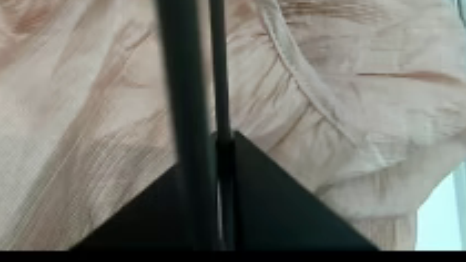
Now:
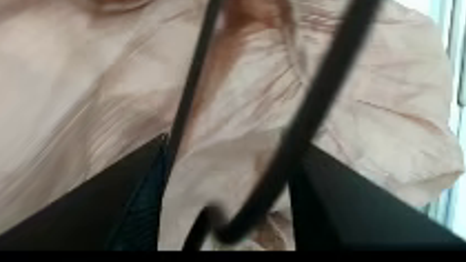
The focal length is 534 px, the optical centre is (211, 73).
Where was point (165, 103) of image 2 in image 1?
[153, 129]
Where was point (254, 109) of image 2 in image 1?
[246, 113]
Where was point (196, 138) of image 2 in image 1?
hidden
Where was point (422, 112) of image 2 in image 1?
[434, 67]
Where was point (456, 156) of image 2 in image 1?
out of view
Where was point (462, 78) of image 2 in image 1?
out of view
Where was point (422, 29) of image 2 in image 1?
out of view
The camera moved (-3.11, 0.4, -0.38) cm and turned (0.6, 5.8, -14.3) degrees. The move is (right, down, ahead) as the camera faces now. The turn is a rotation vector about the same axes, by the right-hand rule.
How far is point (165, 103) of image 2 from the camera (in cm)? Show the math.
In image 1: (153, 129)
Lens distortion: small
Without the rotation = (153, 129) rotated by (-0.6, -5.8, 14.3) degrees = (85, 112)
Shift in x = 85 - 165 = -80 px
Pixels from centre = 85 - 211 = -126 px
Depth = (focal length * move right - pixels from centre * move ahead) / shift = (534 * (-3.11) - (-126) * (-0.38)) / (-80) = (-1660.74 - 47.88) / (-80) = -1708.62 / (-80) = 21.4 cm
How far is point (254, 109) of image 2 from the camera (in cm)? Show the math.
In image 1: (246, 113)
Lens distortion: small
Without the rotation = (246, 113) rotated by (-0.6, -5.8, 14.3) degrees = (181, 119)
Shift in x = 181 - 254 = -73 px
Pixels from centre = 181 - 211 = -30 px
Depth = (focal length * move right - pixels from centre * move ahead) / shift = (534 * (-3.11) - (-30) * (-0.38)) / (-73) = (-1660.74 - 11.4) / (-73) = -1672.14 / (-73) = 22.9 cm
